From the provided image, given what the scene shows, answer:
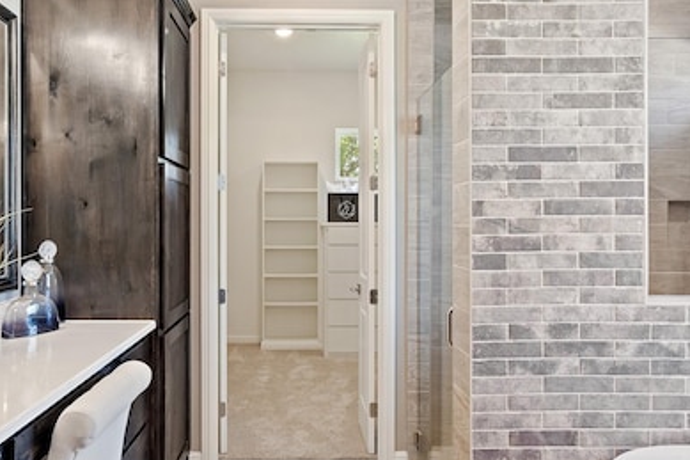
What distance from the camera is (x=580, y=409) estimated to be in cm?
192

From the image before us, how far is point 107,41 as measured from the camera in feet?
7.20

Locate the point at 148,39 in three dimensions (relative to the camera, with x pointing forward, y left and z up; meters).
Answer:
(2.21, 0.78, 0.75)

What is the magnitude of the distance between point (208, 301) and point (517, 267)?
1.62 metres

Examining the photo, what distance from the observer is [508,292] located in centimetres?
190

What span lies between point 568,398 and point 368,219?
148cm

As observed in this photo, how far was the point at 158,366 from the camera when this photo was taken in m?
2.31

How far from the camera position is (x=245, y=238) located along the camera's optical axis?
5669 mm

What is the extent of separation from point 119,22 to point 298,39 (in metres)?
2.64

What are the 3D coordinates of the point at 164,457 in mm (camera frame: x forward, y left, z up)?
(2350, 752, -939)

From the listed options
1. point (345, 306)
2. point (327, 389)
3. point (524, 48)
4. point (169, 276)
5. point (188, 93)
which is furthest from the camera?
point (345, 306)

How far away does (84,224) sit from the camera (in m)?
2.21

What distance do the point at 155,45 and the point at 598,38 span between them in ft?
5.24

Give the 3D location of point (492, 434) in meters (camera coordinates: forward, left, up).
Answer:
(1.91, -0.47, -0.65)

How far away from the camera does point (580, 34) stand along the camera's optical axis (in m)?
1.91

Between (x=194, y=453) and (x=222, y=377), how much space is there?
15.7 inches

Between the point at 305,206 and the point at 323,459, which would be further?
the point at 305,206

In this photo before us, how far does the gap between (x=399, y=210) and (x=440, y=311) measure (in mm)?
608

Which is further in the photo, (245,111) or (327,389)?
(245,111)

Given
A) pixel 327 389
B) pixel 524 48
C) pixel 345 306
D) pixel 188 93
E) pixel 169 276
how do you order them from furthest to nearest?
pixel 345 306 > pixel 327 389 > pixel 188 93 > pixel 169 276 > pixel 524 48

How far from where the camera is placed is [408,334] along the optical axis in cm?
304

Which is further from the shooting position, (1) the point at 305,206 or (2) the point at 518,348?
(1) the point at 305,206

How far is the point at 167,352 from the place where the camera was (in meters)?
2.41
